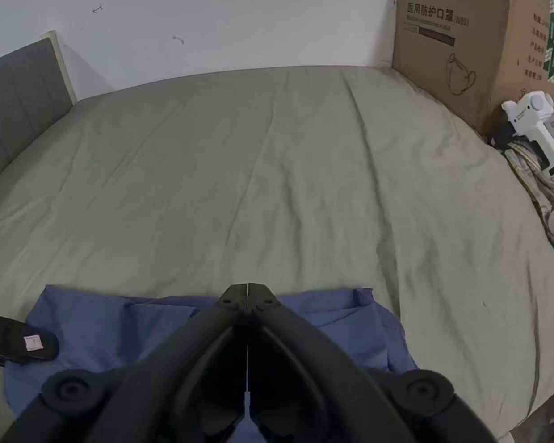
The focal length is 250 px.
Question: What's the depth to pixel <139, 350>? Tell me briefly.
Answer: Pixel <139, 350> is at a depth of 21.3 cm.

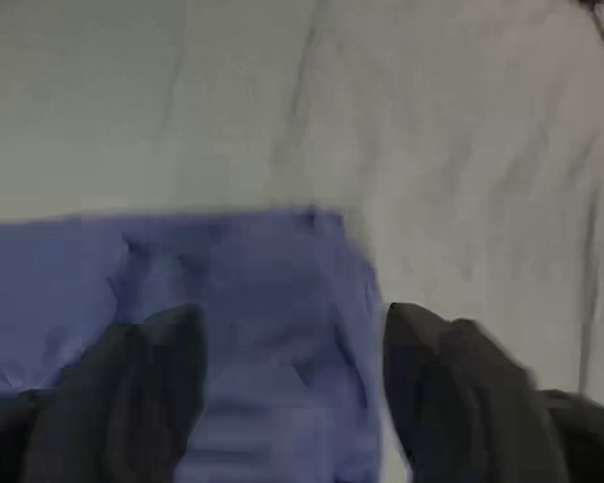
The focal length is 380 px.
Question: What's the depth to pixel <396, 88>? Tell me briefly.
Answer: Pixel <396, 88> is at a depth of 32.6 cm.

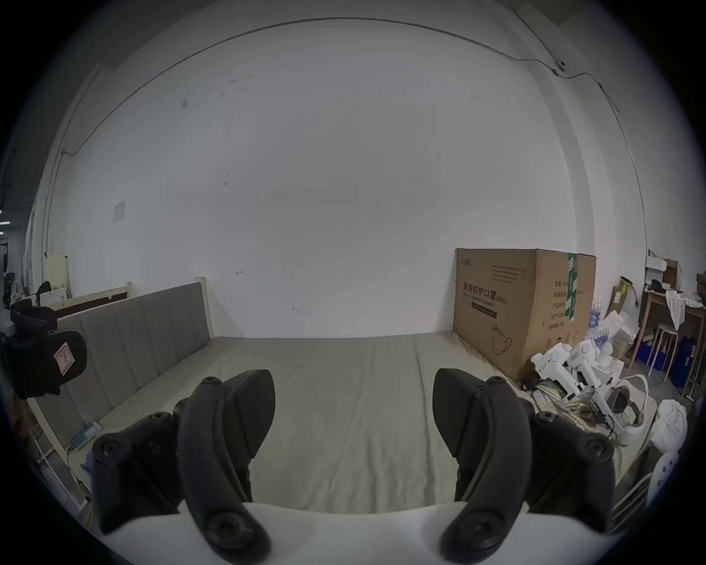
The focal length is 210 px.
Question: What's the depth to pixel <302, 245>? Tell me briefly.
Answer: Pixel <302, 245> is at a depth of 109.2 cm.

